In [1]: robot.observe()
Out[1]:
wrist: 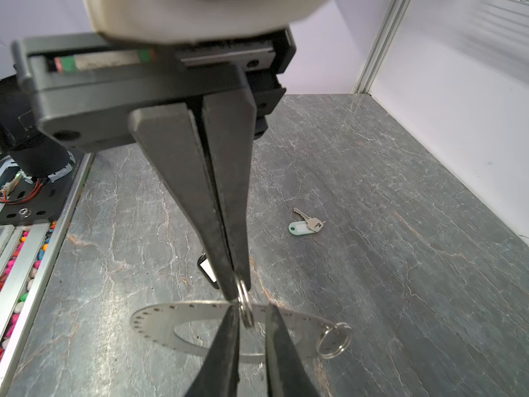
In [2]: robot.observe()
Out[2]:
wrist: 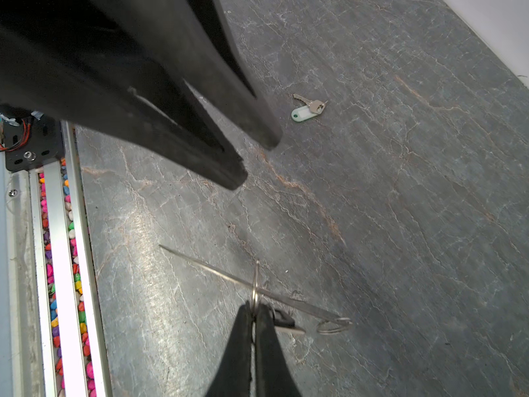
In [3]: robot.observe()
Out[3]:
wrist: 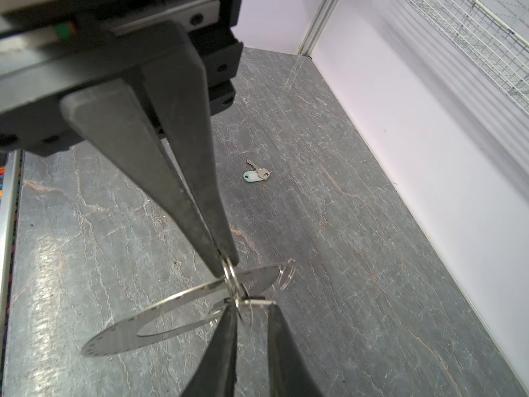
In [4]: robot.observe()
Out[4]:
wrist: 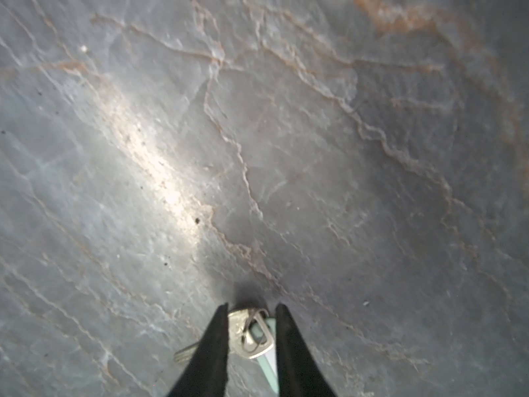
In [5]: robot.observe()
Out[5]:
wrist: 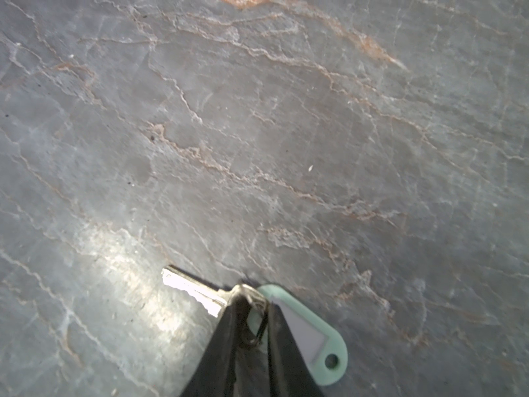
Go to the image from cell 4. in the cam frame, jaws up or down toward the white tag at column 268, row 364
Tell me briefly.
Down.
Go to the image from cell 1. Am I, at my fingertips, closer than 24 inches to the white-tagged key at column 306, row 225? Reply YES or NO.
YES.
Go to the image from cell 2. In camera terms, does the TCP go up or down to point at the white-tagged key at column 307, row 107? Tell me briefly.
Go up.
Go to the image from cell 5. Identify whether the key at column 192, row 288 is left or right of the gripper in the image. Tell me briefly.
Left, judging by the image.
